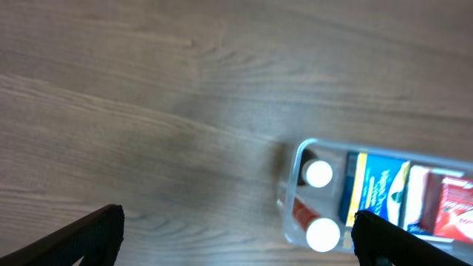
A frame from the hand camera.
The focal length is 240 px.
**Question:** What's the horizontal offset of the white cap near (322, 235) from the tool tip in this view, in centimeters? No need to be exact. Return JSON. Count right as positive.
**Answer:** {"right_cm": 9}

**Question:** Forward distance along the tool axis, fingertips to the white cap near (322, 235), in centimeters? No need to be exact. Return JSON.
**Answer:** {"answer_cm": 10}

